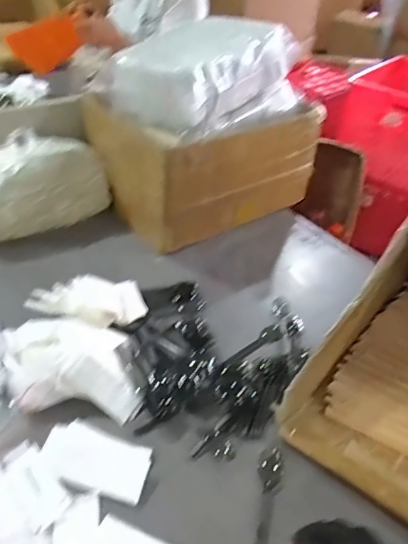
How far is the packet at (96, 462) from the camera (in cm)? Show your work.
Endpoints: (45, 440), (145, 481)
True span ≈ 12.6 cm
Span in pixels = √((145 − 45)² + (481 − 440)²) = 108 px
Focal length ≈ 430 px
Depth = focal length × true span / span in pixels = 430 × 12.6 / 108 = 50.2 cm
